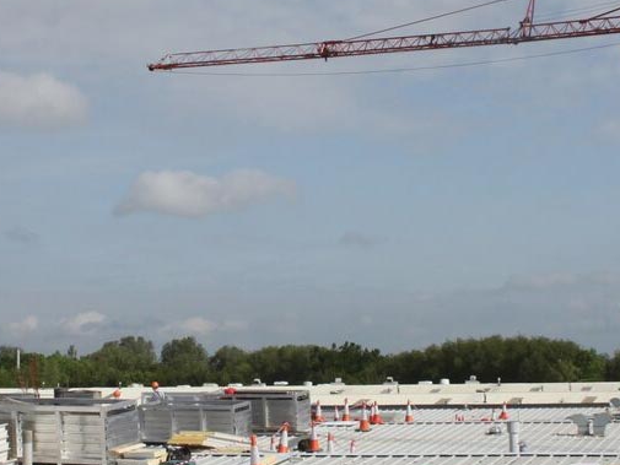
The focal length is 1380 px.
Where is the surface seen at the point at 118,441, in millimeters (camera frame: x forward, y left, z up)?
(27606, 3817, -4138)

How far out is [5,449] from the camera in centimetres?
2600

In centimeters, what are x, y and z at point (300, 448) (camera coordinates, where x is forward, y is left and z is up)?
(2919, 25, -443)

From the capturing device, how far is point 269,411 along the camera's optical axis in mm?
34711

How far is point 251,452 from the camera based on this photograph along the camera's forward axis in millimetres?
25802

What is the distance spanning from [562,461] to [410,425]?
37.4ft

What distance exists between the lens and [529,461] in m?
26.8

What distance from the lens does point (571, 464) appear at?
24.5 m

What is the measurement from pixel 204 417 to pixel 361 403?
1824 centimetres

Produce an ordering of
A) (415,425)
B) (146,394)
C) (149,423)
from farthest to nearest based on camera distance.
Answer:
(146,394) → (415,425) → (149,423)

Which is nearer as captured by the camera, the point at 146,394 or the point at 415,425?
the point at 415,425

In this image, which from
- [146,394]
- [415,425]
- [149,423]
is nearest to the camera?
[149,423]

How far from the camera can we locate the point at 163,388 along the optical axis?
59.7 meters

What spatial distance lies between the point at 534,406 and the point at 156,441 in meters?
19.7

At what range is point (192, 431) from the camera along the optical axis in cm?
3005

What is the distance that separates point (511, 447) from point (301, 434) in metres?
6.97

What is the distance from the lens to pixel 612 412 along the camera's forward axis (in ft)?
126

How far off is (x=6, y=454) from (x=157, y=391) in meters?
13.5

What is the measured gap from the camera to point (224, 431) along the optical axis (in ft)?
101

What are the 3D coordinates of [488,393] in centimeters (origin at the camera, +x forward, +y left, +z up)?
(5274, -640, -583)

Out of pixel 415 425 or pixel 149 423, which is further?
pixel 415 425

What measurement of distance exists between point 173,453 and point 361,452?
4218mm

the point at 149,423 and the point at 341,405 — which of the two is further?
the point at 341,405
